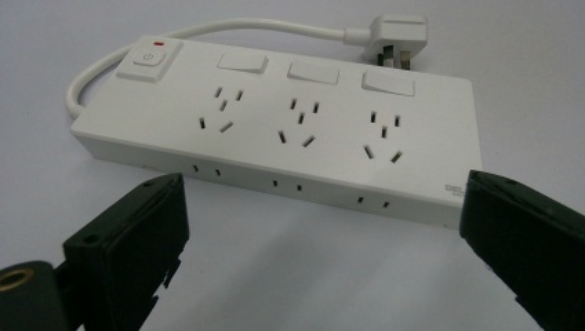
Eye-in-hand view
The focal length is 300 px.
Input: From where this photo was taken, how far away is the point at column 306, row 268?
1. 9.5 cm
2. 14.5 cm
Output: 2
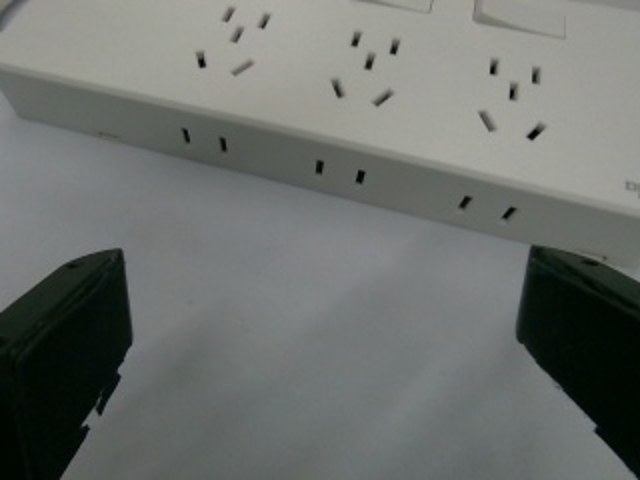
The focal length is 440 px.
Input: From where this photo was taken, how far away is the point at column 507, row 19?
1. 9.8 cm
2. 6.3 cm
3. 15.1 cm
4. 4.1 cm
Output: 3
